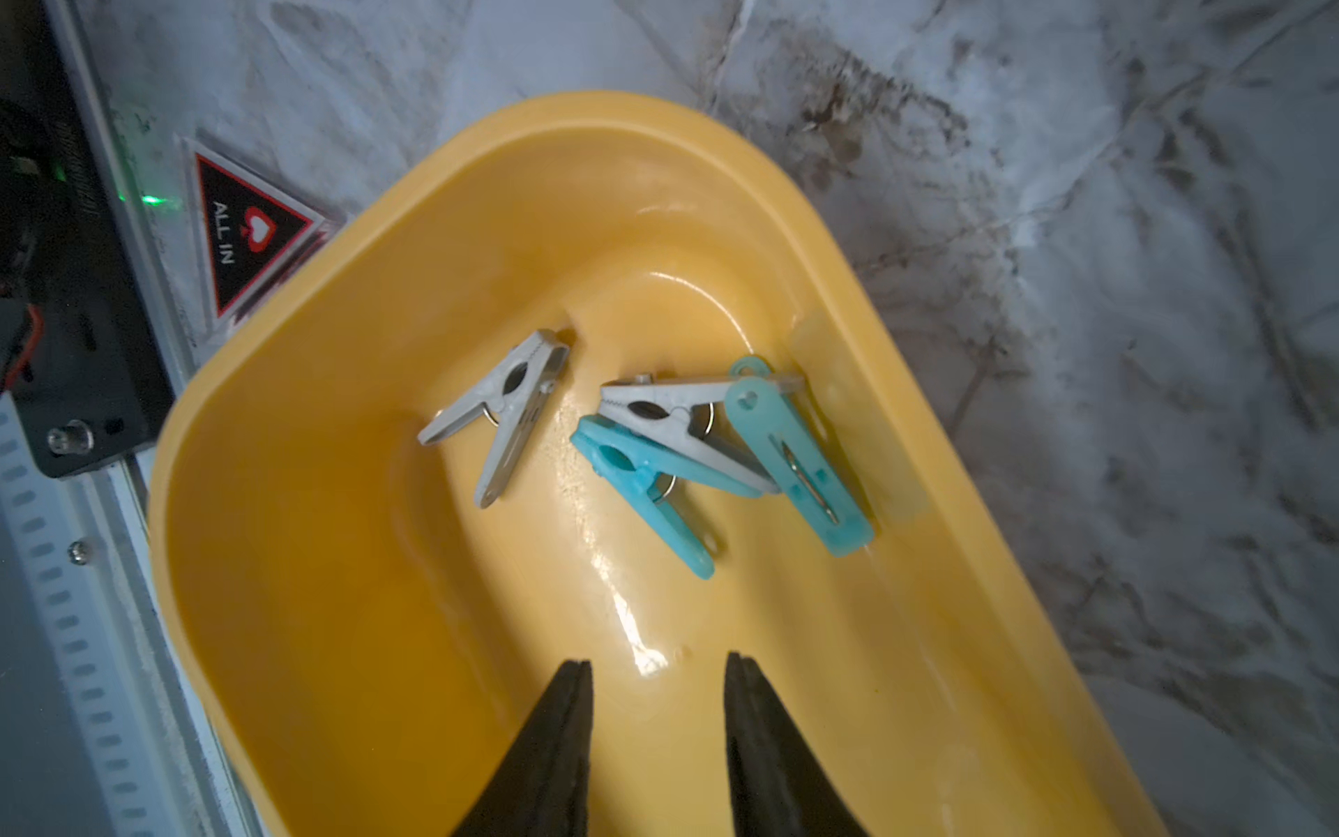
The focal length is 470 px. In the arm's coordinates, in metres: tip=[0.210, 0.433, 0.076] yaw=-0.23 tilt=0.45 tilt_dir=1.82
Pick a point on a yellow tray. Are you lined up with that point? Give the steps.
Yellow tray: pixel (374, 614)
Spot straight below the gripper: (700, 578)
Error right in the image ≈ -0.098 m
Error up in the image ≈ -0.011 m
Image right, in the arm's axes = (cos(yaw), sin(yaw)) = (cos(-0.23), sin(-0.23)) = (0.974, -0.228)
Image up, in the arm's axes = (-sin(yaw), cos(yaw)) = (0.228, 0.974)
Move = error right * image right + error up * image up = -0.098 * (0.974, -0.228) + (-0.011) * (0.228, 0.974) = (-0.098, 0.012) m
Target = tip + move = (0.210, 0.433) + (-0.098, 0.012) = (0.112, 0.445) m
Length of the move = sqrt((-0.098)^2 + 0.012^2) = 0.099 m
Lined up (within 0.02 m)? 0.099 >= 0.02, so no
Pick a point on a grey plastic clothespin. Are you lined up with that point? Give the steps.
Grey plastic clothespin: pixel (509, 396)
Spot straight below the gripper: (700, 578)
Error right in the image ≈ -0.056 m
Error up in the image ≈ 0.053 m
Image right, in the arm's axes = (cos(yaw), sin(yaw)) = (cos(-0.23), sin(-0.23)) = (0.974, -0.228)
Image up, in the arm's axes = (-sin(yaw), cos(yaw)) = (0.228, 0.974)
Move = error right * image right + error up * image up = -0.056 * (0.974, -0.228) + 0.053 * (0.228, 0.974) = (-0.042, 0.064) m
Target = tip + move = (0.210, 0.433) + (-0.042, 0.064) = (0.168, 0.497) m
Length of the move = sqrt((-0.042)^2 + 0.064^2) = 0.077 m
Lined up (within 0.02 m)? 0.077 >= 0.02, so no
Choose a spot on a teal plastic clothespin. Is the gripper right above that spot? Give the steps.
Teal plastic clothespin: pixel (764, 420)
Spot straight below the gripper: (700, 578)
Error right in the image ≈ 0.018 m
Error up in the image ≈ 0.048 m
Image right, in the arm's axes = (cos(yaw), sin(yaw)) = (cos(-0.23), sin(-0.23)) = (0.974, -0.228)
Image up, in the arm's axes = (-sin(yaw), cos(yaw)) = (0.228, 0.974)
Move = error right * image right + error up * image up = 0.018 * (0.974, -0.228) + 0.048 * (0.228, 0.974) = (0.028, 0.043) m
Target = tip + move = (0.210, 0.433) + (0.028, 0.043) = (0.238, 0.476) m
Length of the move = sqrt(0.028^2 + 0.043^2) = 0.051 m
Lined up (within 0.02 m)? 0.051 >= 0.02, so no
